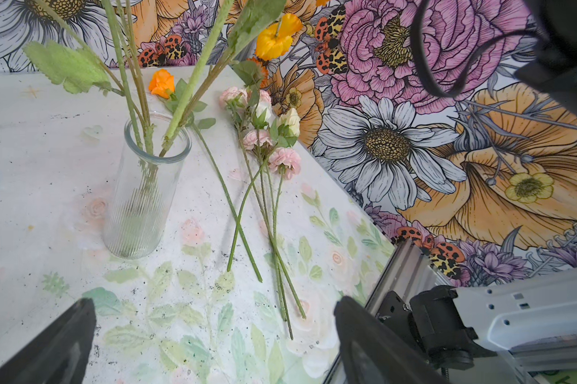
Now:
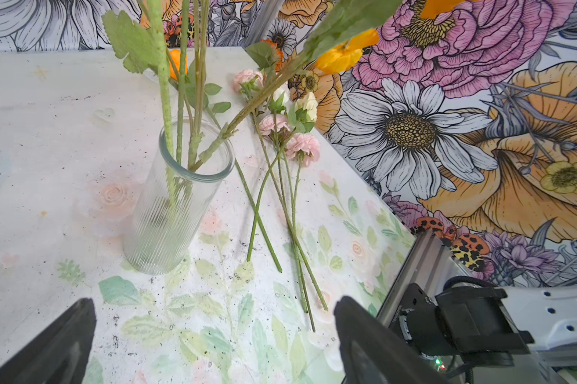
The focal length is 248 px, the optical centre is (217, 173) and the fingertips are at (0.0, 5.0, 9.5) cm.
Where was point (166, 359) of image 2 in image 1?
[145, 367]
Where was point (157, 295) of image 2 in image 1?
[139, 305]
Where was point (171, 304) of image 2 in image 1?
[152, 314]
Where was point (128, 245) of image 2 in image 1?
[111, 256]
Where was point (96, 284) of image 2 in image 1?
[79, 295]
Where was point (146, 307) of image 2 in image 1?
[127, 317]
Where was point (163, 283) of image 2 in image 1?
[145, 294]
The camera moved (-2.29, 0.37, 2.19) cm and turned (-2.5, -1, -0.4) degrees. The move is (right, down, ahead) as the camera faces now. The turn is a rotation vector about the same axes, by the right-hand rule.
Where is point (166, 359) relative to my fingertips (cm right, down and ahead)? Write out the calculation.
Match in image 1: (145, 367)
Lens distortion: small
Corrected for the turn = (145, 367) rotated by (2.5, 1, 0.4) degrees = (151, 349)
Disparity in x = 151 − 166 = -15 px
Pixels from centre = 151 − 217 = -66 px
Depth = (focal length × move right − pixels from centre × move ahead) ÷ disparity = (248 × (-2.29) − (-66) × 2.19) ÷ (-15) = (-567.92 − (-144.54)) ÷ (-15) = -423.38 ÷ (-15) = 28.2 cm
Right of the camera ≈ -5.8 cm
Down from the camera ≈ 19.9 cm
From the fingertips = (right, down, depth) − fingertips = (-5.8, 19.9, 28.2) − (0.0, 5.0, 9.5) = (-5.8, 14.9, 18.7) cm
Between the fingers? no
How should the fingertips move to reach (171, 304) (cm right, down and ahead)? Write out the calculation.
Match in image 1: (152, 314)
Lens distortion: small
Corrected for the turn = (152, 314) rotated by (2.5, 1, 0.4) degrees = (157, 299)
Disparity in x = 157 − 171 = -14 px
Pixels from centre = 157 − 217 = -60 px
Depth = (focal length × move right − pixels from centre × move ahead) ÷ disparity = (248 × (-2.29) − (-60) × 2.19) ÷ (-14) = (-567.92 − (-131.4)) ÷ (-14) = -436.52 ÷ (-14) = 31.2 cm
Right of the camera ≈ -5.8 cm
Down from the camera ≈ 15.5 cm
From the fingertips = (right, down, depth) − fingertips = (-5.8, 15.5, 31.2) − (0.0, 5.0, 9.5) = (-5.8, 10.5, 21.7) cm
Between the fingers? no
